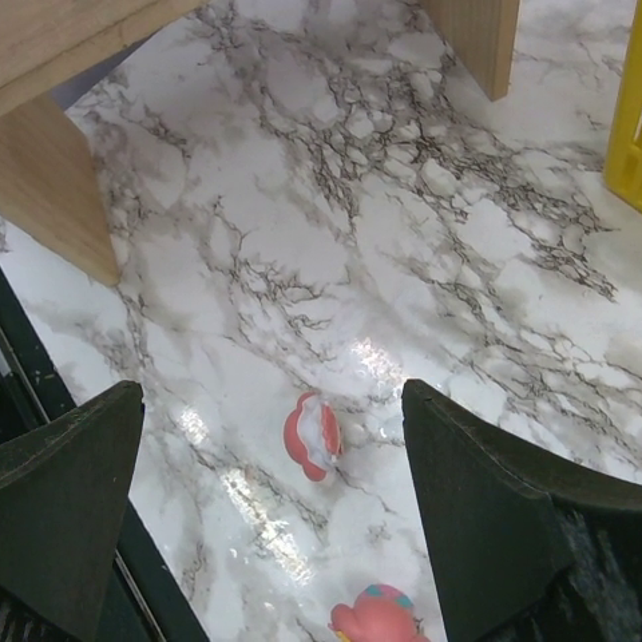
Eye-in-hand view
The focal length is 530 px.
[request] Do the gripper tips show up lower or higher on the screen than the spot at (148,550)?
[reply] higher
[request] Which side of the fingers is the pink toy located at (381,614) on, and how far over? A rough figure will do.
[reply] 0.06 m right
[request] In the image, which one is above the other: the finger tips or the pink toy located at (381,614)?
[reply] the finger tips
